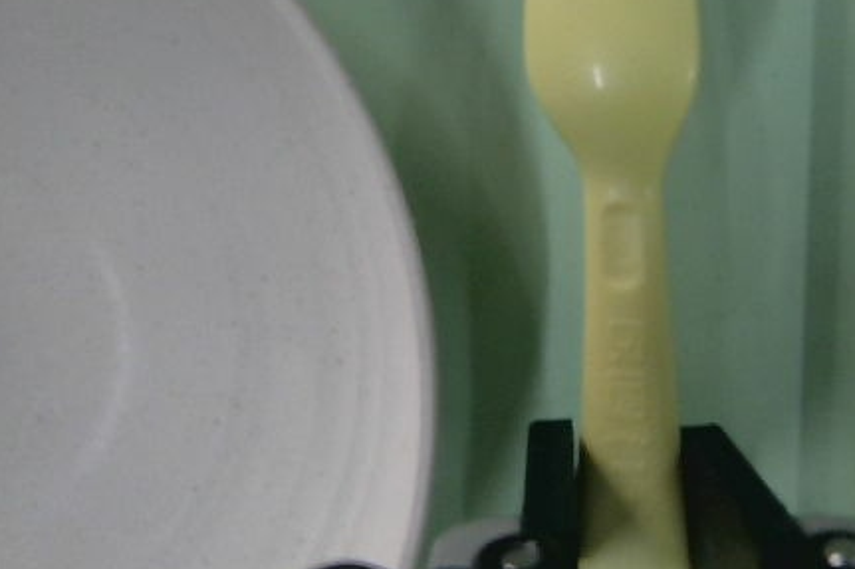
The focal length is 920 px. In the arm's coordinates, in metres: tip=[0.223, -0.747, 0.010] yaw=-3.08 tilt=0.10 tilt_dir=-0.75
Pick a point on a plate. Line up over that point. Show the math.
Plate: pixel (179, 363)
Spot straight below the gripper: (634, 481)
Gap right in the picture: about -0.082 m
Gap up in the picture: about 0.020 m
Picture right, in the arm's axes = (cos(yaw), sin(yaw)) = (cos(-3.08), sin(-3.08)) = (-0.998, -0.062)
Picture up, in the arm's axes = (-sin(yaw), cos(yaw)) = (0.062, -0.998)
Move = gap right * picture right + gap up * picture up = -0.082 * (-0.998, -0.062) + 0.020 * (0.062, -0.998) = (0.083, -0.015) m
New position = tip + move = (0.223, -0.747) + (0.083, -0.015) = (0.306, -0.762) m
Length of the move = sqrt(0.083^2 + (-0.015)^2) = 0.084 m
Lined up to begin with (within 0.02 m)? 0.084 >= 0.02, so no
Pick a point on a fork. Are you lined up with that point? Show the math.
Fork: pixel (611, 8)
Spot straight below the gripper: (634, 481)
Gap right in the picture: about -0.002 m
Gap up in the picture: about 0.081 m
Picture right, in the arm's axes = (cos(yaw), sin(yaw)) = (cos(-3.08), sin(-3.08)) = (-0.998, -0.062)
Picture up, in the arm's axes = (-sin(yaw), cos(yaw)) = (0.062, -0.998)
Move = gap right * picture right + gap up * picture up = -0.002 * (-0.998, -0.062) + 0.081 * (0.062, -0.998) = (0.007, -0.081) m
New position = tip + move = (0.223, -0.747) + (0.007, -0.081) = (0.230, -0.828) m
Length of the move = sqrt(0.007^2 + (-0.081)^2) = 0.081 m
Lined up (within 0.02 m)? 0.081 >= 0.02, so no
